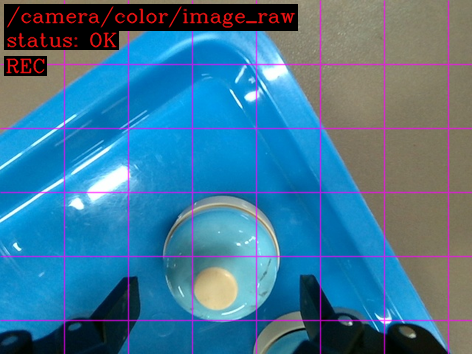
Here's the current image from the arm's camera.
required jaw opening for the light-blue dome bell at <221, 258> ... 60 mm
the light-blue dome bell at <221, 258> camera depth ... 132 mm
